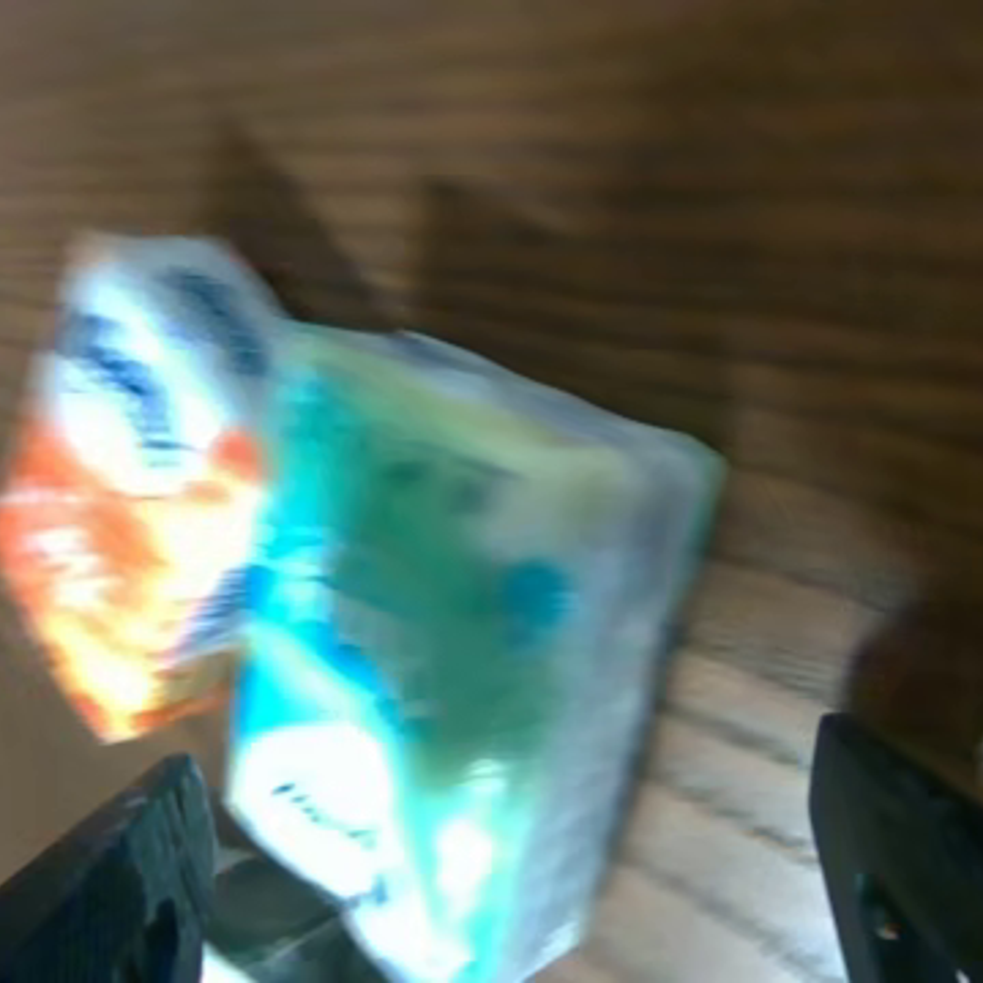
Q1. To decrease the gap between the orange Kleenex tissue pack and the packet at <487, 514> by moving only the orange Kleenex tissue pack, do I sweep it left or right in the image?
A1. right

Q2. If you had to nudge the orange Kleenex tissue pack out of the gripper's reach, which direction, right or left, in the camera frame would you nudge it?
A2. left

